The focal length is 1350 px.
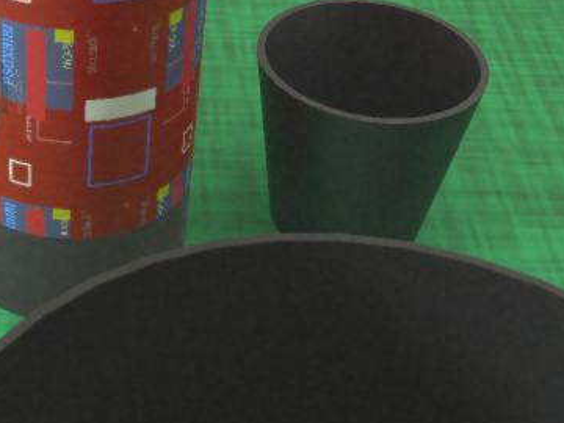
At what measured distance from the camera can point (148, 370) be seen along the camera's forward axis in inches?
14.24

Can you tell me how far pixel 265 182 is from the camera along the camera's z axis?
0.561 meters

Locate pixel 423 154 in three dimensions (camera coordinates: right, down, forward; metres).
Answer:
(0.050, -0.020, 0.487)

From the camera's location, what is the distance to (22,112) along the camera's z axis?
427 millimetres

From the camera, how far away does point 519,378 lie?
1.204ft

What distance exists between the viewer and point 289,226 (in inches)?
20.73

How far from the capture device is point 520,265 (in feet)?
1.763

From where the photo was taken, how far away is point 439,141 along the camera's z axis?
1.596ft

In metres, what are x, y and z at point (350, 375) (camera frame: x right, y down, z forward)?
(0.019, 0.046, 0.383)

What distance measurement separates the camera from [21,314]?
0.482m

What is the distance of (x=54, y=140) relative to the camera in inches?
16.99
